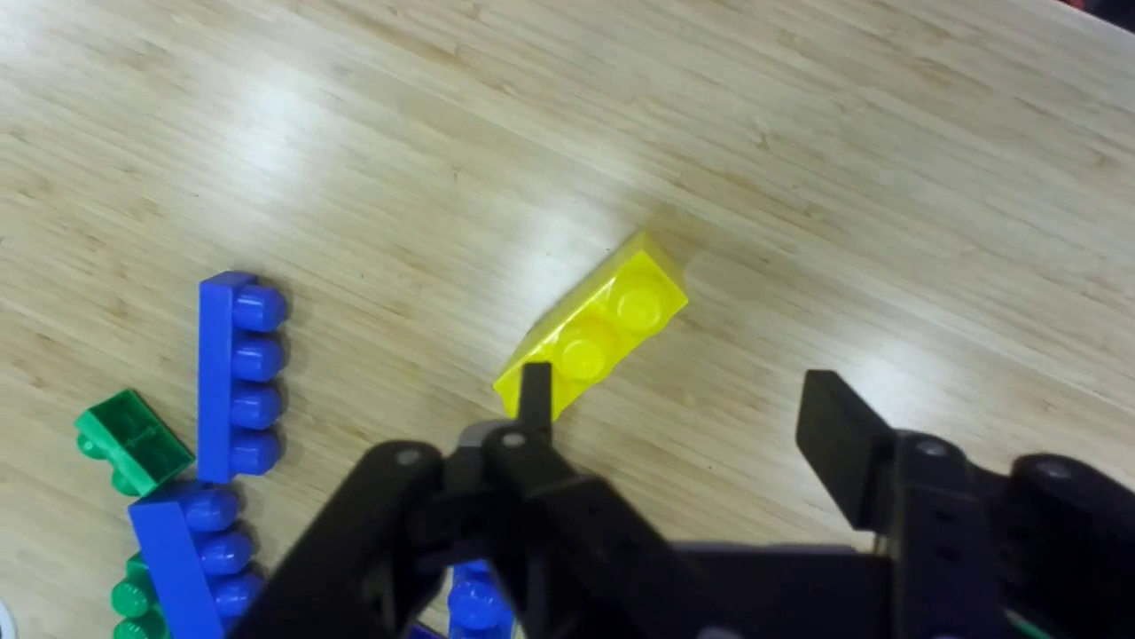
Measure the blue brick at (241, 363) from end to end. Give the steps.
Physical size ≈ 12.2 cm
Endpoints: (240, 473), (242, 273)
Size in the image = √((242 - 240)² + (473 - 273)²) = 200 px
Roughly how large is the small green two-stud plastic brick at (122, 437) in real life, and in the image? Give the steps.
Physical size ≈ 6.2 cm
Endpoints: (94, 406), (164, 483)
Size in the image = √((164 - 94)² + (483 - 406)²) = 104 px
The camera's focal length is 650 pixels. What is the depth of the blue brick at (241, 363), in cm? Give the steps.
Depth = focal length × physical size / size in the image = 650 × 12.2 / 200 = 39.6 cm
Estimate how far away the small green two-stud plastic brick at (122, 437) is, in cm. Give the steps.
Depth = focal length × physical size / size in the image = 650 × 6.2 / 104 = 38.8 cm
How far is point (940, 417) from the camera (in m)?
0.354
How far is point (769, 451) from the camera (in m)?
0.373
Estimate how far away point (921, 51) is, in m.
0.311
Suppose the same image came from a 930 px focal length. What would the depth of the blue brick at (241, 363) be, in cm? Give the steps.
Depth = focal length × physical size / size in the image = 930 × 12.2 / 200 = 56.7 cm
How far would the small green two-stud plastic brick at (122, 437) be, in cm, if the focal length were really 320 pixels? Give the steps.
Depth = focal length × physical size / size in the image = 320 × 6.2 / 104 = 19.1 cm
